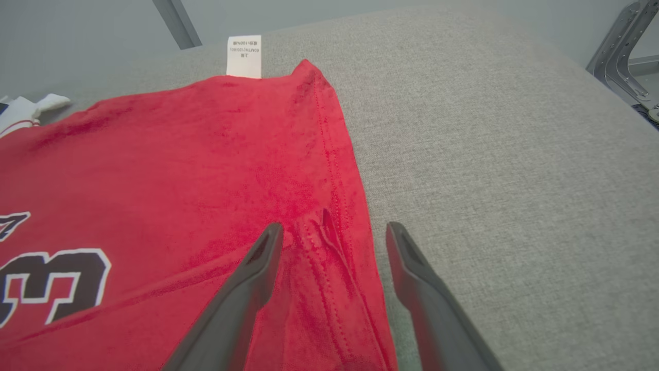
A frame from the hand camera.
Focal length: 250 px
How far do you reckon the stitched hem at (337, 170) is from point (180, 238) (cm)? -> 9.5 cm
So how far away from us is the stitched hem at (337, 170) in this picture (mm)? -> 150 mm
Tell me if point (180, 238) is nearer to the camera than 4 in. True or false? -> False
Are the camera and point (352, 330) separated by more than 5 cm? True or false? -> True
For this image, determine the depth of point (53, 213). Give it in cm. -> 15.3 cm
